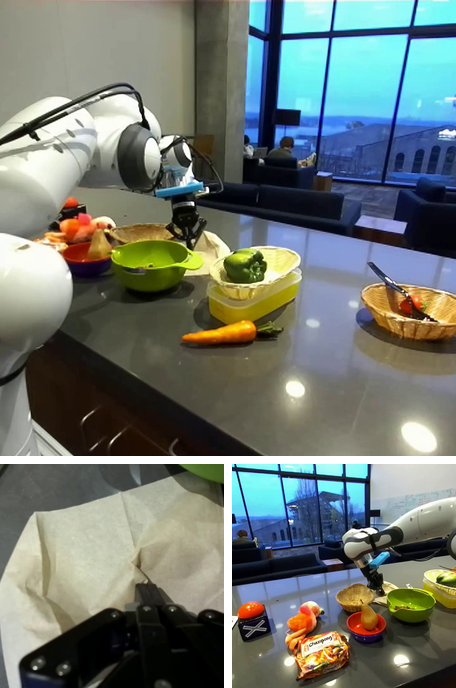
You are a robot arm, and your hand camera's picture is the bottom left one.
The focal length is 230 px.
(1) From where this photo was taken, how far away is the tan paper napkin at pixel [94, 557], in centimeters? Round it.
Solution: Around 21 cm.
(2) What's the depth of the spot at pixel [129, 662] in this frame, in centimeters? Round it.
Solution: Around 9 cm.
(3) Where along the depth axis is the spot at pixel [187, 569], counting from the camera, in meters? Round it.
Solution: Around 0.19 m.
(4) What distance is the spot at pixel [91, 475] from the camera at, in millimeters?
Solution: Around 225 mm.
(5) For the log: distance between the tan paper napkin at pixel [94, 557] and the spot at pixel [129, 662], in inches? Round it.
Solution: Around 5 in.
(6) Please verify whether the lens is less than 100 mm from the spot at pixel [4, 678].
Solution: No.
